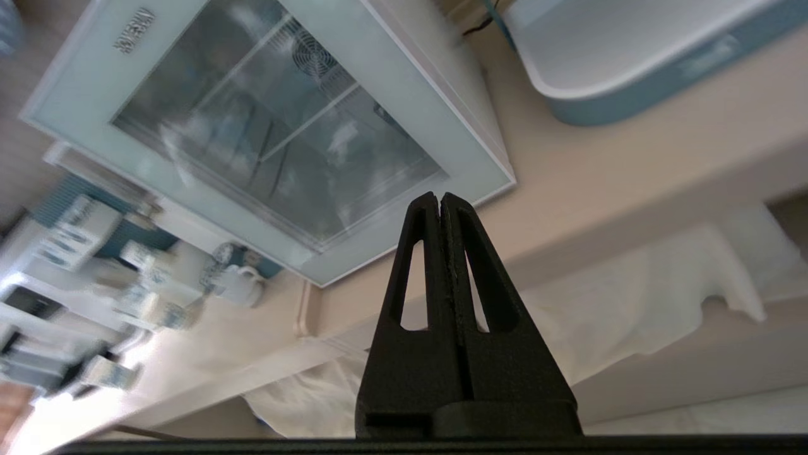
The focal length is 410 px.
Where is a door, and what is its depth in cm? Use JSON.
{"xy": [404, 121], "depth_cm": 48.3}
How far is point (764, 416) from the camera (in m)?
0.87
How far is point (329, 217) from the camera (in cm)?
61.7
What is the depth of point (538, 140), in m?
0.58
